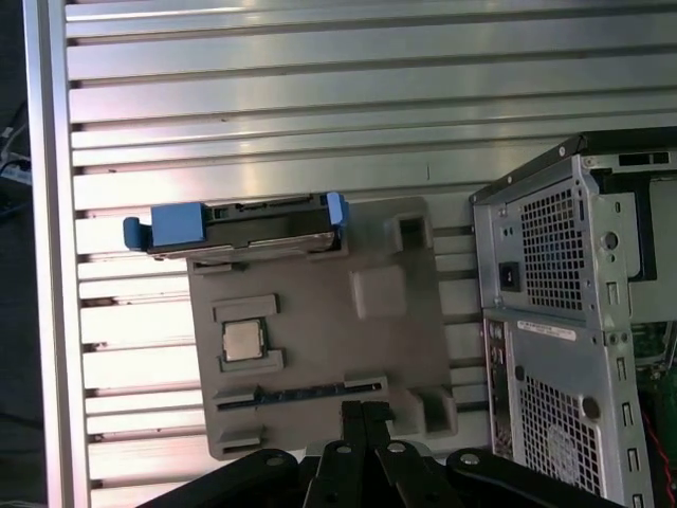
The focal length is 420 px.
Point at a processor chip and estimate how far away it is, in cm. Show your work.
Location: (241, 341)
Endpoints: (223, 343), (262, 337)
Apparent size = √((262 - 223)² + (343 - 337)²) = 39 px
True size ≈ 3.3 cm
Depth = focal length × true size / apparent size = 420 × 3.3 / 39 = 35.5 cm
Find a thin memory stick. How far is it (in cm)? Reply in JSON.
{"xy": [296, 395], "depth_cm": 35.3}
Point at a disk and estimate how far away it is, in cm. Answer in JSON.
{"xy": [243, 224], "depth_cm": 22.2}
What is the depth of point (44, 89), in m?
0.38
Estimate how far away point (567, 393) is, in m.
0.24
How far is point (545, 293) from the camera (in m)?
0.29
